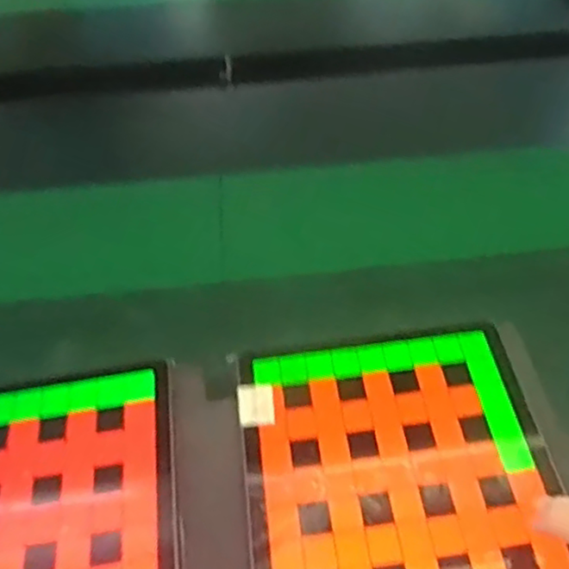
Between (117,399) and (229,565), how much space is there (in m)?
0.12

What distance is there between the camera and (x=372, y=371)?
403 millimetres

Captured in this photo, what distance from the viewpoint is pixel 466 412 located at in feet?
1.25

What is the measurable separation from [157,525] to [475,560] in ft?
0.53

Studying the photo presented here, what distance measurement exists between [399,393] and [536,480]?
0.09 metres

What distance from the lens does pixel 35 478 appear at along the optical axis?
0.37 metres

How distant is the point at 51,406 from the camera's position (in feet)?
1.30

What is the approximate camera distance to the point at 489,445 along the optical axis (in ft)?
1.21

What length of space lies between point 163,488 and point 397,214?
1.065 feet

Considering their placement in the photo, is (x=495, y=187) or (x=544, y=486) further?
(x=495, y=187)

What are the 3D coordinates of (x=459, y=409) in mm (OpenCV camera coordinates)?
(102, 72, 383)

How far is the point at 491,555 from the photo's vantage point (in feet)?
1.10

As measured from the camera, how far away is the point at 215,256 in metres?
0.55

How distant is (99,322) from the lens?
470 mm

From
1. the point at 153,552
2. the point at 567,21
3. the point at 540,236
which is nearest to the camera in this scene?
the point at 153,552

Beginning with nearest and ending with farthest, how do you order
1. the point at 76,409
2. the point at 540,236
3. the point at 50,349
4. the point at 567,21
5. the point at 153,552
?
the point at 153,552 < the point at 76,409 < the point at 50,349 < the point at 540,236 < the point at 567,21

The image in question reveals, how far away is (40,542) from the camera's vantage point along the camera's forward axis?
0.35 m

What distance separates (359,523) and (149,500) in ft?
0.36

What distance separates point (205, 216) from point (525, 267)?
0.26m

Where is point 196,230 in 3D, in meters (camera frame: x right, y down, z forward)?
(-0.073, -0.046, 0.556)

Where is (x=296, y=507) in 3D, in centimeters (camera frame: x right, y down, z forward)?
(0.7, 11.7, 35.6)

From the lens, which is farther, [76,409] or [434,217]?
[434,217]
